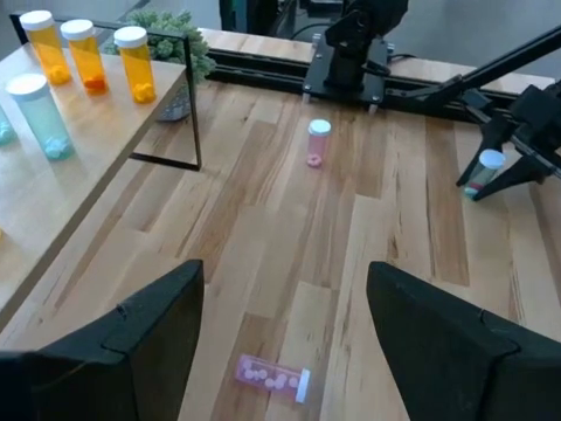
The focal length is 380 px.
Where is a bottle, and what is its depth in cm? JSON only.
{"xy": [484, 172], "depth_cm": 44.6}
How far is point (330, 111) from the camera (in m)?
0.60
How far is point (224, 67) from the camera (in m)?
0.65
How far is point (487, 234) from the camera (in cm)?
44.1
